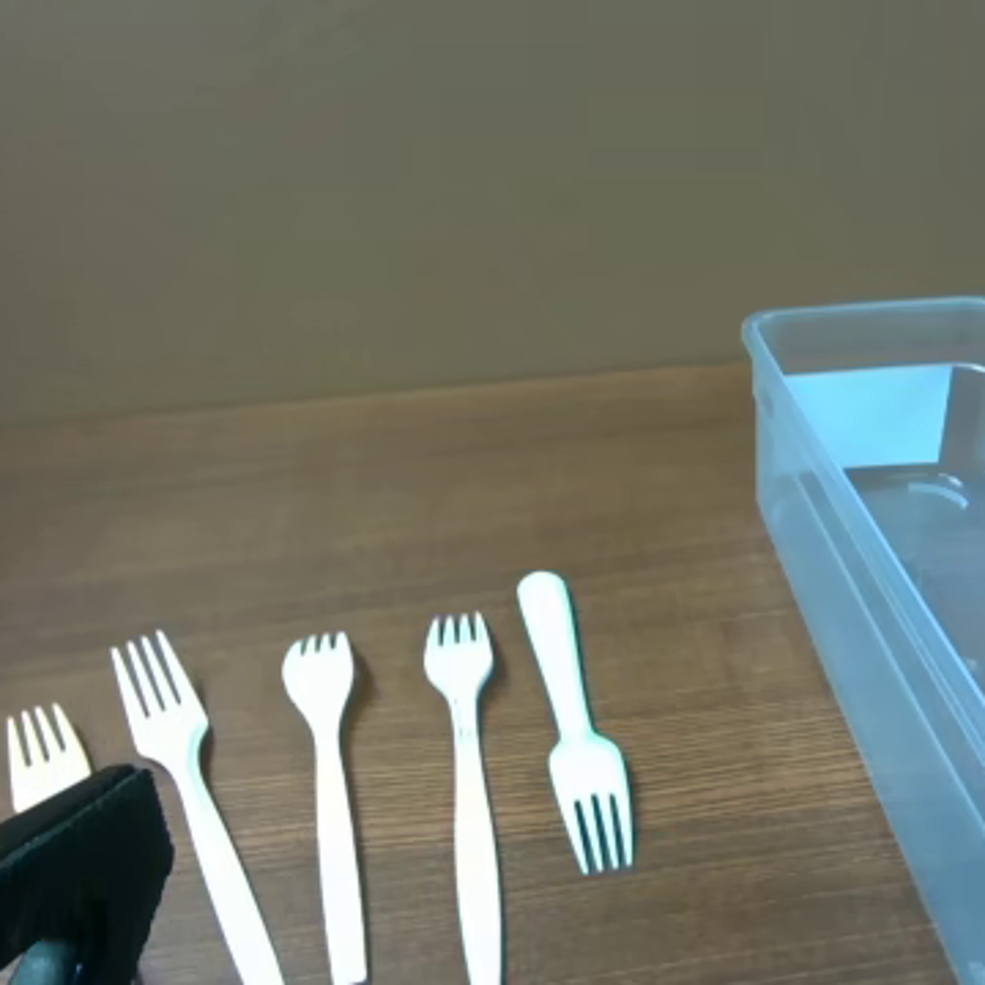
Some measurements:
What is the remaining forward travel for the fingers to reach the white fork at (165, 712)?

Approximately 21.1 cm.

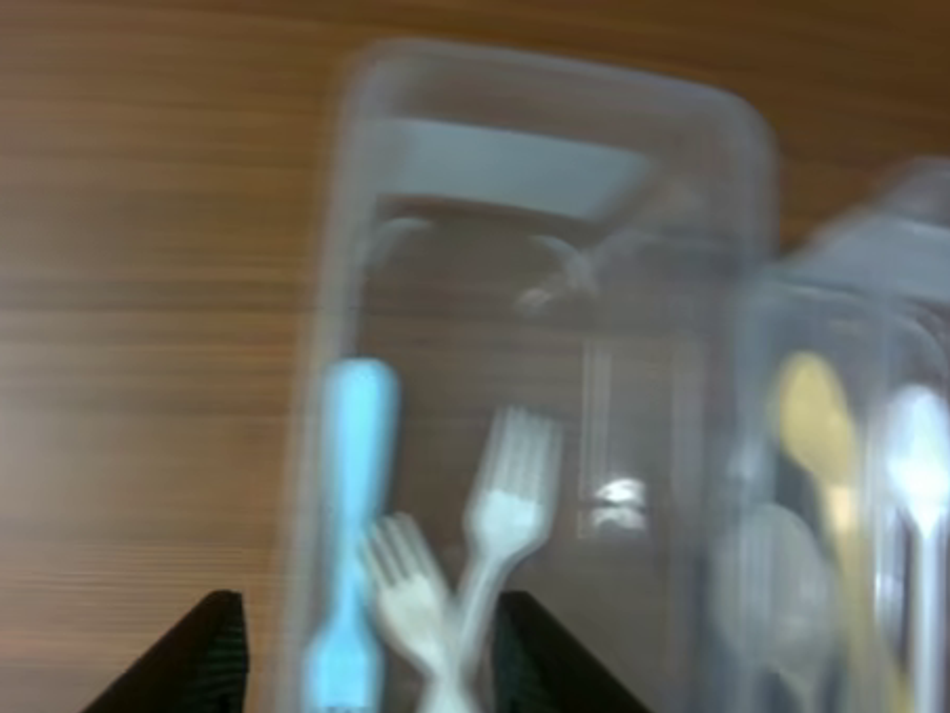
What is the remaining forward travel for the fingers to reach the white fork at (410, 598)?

Approximately 14.0 cm.

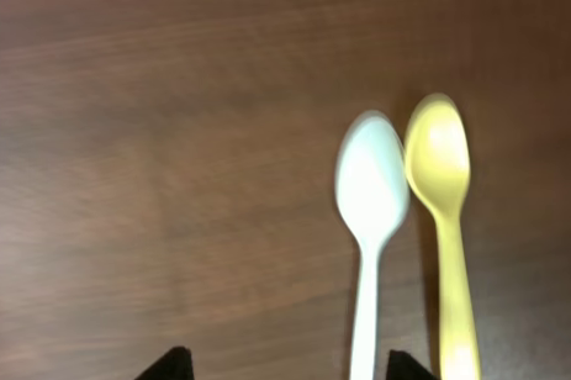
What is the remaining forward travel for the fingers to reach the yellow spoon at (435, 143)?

Approximately 12.2 cm.

